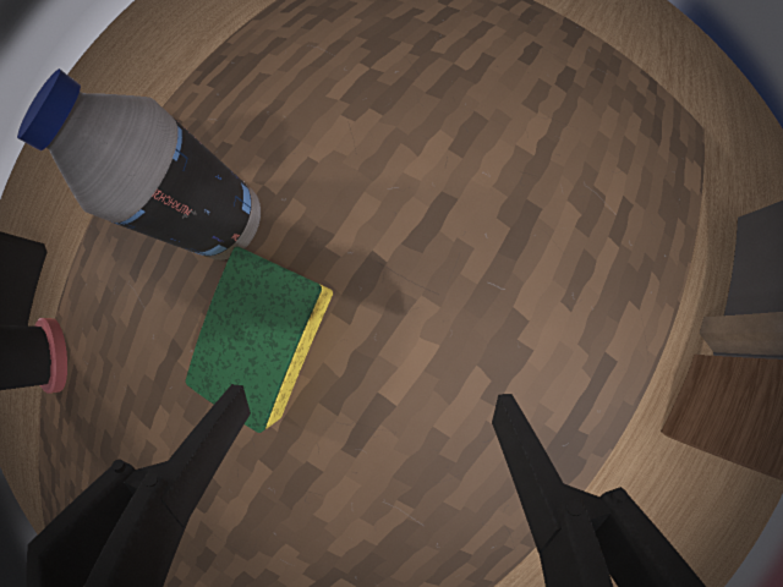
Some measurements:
Left/right offset of the bottle at (141, 168) with respect to the end effector?
=> 9.2 centimetres to the left
Which way, and how far, should the hand shift sideways to be centered on the sponge at (257, 335)?
=> 6.6 centimetres to the left
how far is the surface at (111, 394) off the gripper centerline, left or right?
=> 25.6 centimetres to the left
